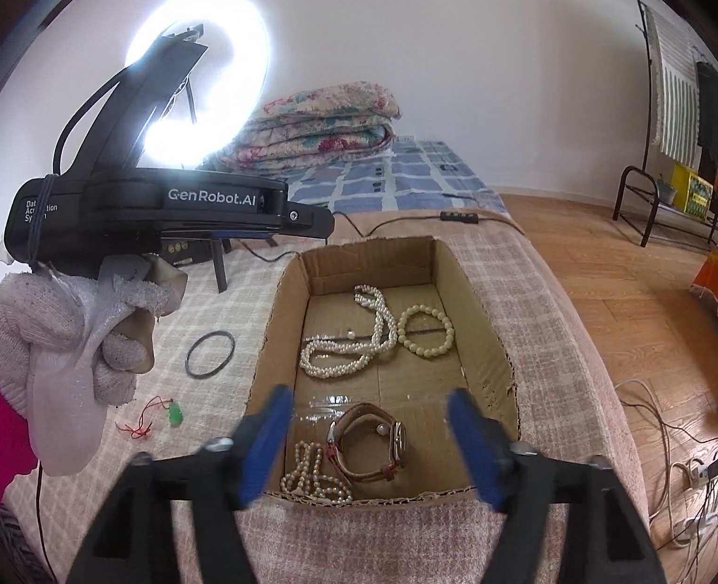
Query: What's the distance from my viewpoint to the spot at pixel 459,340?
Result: 0.26 m.
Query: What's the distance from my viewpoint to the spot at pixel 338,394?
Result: 0.24 m.
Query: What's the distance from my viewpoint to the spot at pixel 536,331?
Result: 0.26 m.
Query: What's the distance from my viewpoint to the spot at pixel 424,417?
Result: 0.21 m.
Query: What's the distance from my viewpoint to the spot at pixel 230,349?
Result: 0.31 m.
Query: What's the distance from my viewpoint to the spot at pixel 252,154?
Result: 1.02 m.
